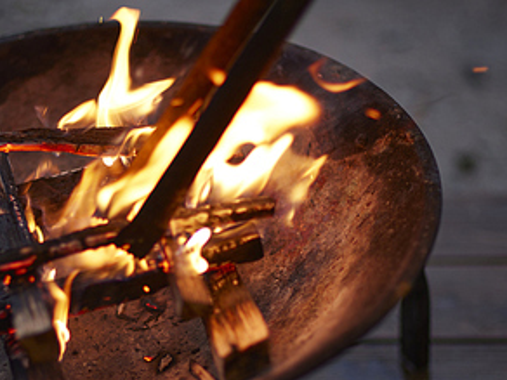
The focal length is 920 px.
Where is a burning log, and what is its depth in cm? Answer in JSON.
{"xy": [59, 250], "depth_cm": 68.2}
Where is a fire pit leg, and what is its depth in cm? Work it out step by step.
Pixel: (415, 327)
Opposite edges: (414, 370), (422, 269)
Apparent size = sqrt((422 - 414)^2 + (370 - 269)^2) = 101 px
True size ≈ 10.2 cm
Depth = focal length * true size / apparent size = 920 * 10.2 / 101 = 92.9 cm
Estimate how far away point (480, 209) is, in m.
1.164
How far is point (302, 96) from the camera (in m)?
0.831
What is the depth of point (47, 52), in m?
0.882
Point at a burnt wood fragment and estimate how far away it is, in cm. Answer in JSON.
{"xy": [85, 297], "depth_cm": 69.4}
